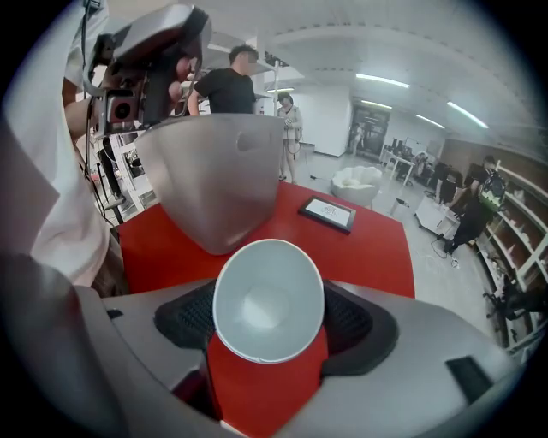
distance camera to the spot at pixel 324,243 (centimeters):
29.1
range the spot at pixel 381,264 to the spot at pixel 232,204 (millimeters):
347
